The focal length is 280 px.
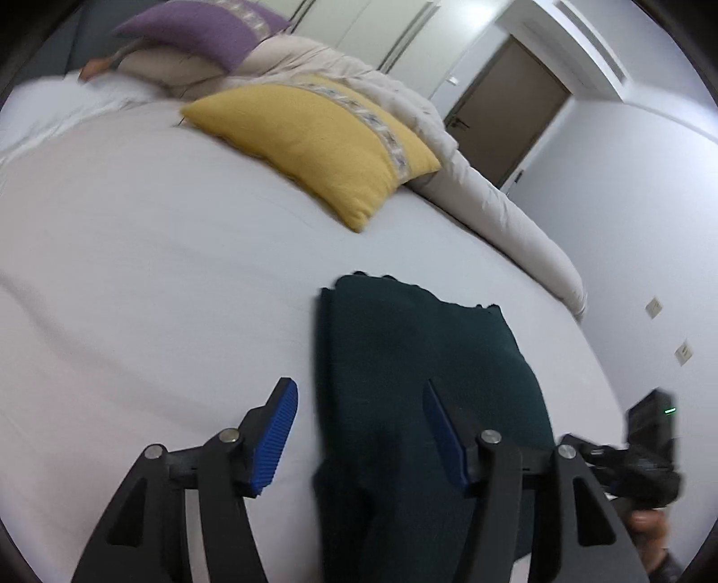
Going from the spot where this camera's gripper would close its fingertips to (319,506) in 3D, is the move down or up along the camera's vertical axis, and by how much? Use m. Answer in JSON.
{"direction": "down", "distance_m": 0.074}

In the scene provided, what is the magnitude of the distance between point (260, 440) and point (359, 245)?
0.287 metres

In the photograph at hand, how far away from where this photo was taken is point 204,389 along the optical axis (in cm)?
13.5

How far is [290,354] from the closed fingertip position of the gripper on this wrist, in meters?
0.069

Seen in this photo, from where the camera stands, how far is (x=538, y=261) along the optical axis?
0.696 m

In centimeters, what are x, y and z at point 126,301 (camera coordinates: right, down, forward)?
(-15.6, -0.4, 13.5)

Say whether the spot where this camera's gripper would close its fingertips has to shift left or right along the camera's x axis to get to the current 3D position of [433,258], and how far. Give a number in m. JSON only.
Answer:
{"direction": "right", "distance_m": 0.119}

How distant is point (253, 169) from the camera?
342mm

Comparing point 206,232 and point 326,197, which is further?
point 326,197

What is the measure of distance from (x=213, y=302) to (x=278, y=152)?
287 millimetres

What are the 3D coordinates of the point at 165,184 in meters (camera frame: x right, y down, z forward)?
(-0.217, -0.138, 0.228)

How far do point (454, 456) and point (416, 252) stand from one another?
1.185 feet

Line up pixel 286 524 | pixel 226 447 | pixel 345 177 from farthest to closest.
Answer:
pixel 345 177 → pixel 286 524 → pixel 226 447

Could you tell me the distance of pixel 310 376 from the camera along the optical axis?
0.586 ft

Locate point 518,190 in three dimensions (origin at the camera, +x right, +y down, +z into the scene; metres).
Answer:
(1.598, -1.178, 2.233)

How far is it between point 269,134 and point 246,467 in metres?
0.429

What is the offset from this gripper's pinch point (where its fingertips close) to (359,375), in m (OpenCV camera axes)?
(0.000, 0.009, 0.046)

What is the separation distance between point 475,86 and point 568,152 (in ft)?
3.401

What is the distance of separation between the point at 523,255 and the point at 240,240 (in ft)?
2.461

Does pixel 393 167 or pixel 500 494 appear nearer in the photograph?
pixel 500 494

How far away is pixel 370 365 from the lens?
0.184 metres

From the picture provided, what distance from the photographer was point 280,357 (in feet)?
0.581

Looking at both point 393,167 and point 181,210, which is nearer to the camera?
point 181,210

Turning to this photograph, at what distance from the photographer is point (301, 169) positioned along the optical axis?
13.81 inches

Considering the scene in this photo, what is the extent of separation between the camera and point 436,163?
572 mm

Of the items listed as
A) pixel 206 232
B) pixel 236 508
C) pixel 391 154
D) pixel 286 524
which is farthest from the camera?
pixel 391 154

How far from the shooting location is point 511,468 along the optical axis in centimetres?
5.8
